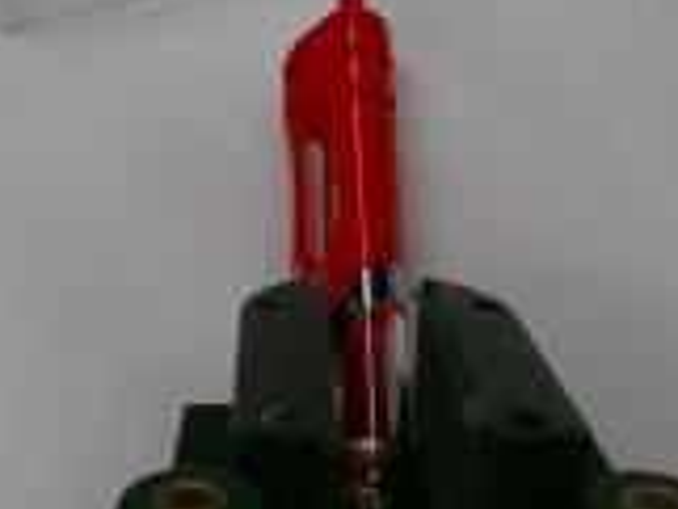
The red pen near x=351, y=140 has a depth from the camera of 10 centimetres.
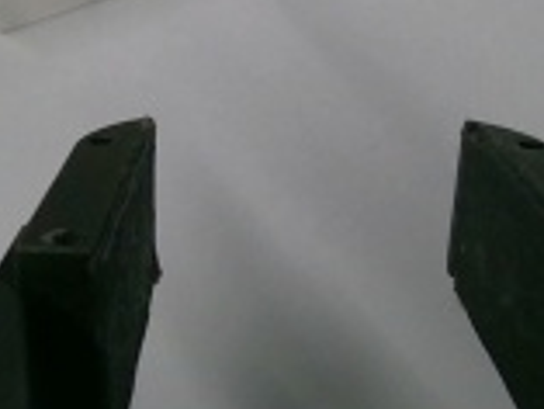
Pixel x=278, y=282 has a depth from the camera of 14 centimetres.
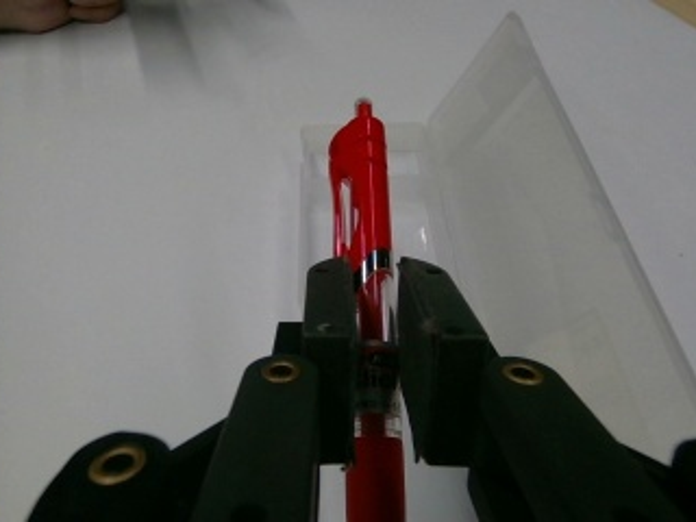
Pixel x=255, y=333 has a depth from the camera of 22 centimetres.
